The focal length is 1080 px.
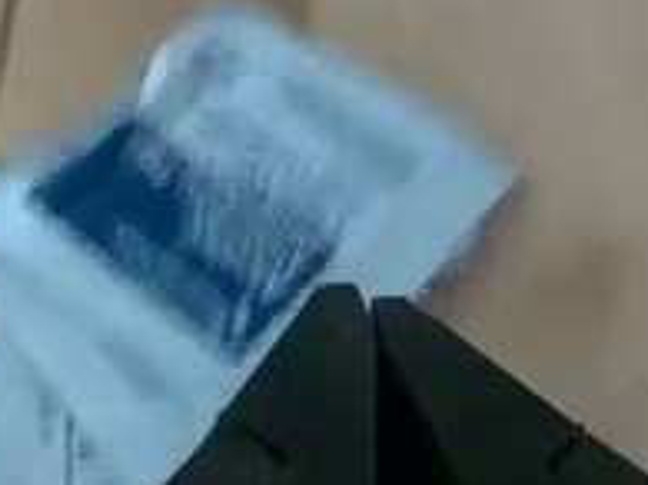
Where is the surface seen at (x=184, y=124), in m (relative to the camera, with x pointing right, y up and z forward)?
(-0.019, 0.016, 0.142)

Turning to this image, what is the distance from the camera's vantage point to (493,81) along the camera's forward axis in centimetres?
14.8

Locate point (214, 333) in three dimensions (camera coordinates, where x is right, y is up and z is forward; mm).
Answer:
(-13, -10, 126)

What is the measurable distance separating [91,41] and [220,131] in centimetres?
2.6

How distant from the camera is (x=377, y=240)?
0.134m

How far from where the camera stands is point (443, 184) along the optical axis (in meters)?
0.139

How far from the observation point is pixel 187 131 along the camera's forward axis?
5.57 inches

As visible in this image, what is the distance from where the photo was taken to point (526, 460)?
73 millimetres

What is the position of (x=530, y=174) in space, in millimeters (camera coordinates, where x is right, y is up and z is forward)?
(26, 9, 140)

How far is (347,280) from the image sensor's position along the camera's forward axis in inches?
5.13

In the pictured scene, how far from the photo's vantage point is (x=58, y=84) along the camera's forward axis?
0.148 metres

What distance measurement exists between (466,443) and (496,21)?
0.299 ft

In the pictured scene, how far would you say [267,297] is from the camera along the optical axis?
0.129 m

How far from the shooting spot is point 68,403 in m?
0.122

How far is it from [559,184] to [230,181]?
4.2 cm
